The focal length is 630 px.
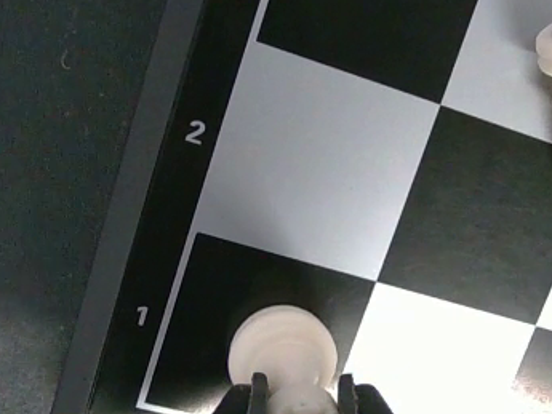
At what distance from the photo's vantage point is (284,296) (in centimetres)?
10.6

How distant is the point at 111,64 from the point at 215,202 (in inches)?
1.23

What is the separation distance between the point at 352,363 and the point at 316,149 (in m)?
0.04

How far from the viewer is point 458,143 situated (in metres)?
0.10

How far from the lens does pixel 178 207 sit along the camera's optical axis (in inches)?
3.98

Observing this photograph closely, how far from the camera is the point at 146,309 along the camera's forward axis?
0.10 m

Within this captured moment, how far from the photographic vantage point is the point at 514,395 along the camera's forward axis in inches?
4.51

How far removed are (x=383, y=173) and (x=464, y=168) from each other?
0.01 m

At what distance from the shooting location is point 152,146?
0.10m

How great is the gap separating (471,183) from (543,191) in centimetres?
1.3

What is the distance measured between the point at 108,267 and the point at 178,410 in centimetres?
2.8

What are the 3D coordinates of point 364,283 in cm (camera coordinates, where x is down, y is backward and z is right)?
(1.3, -10.7, 1.5)

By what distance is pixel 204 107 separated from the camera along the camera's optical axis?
0.10 meters

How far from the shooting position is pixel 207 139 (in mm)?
99

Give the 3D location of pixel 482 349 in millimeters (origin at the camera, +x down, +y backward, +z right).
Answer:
(26, -112, 37)

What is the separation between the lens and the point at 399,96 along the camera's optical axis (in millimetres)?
100

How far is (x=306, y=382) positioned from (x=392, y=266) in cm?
2.7

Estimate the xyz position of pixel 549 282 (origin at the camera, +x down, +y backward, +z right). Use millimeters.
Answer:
(13, -110, 49)
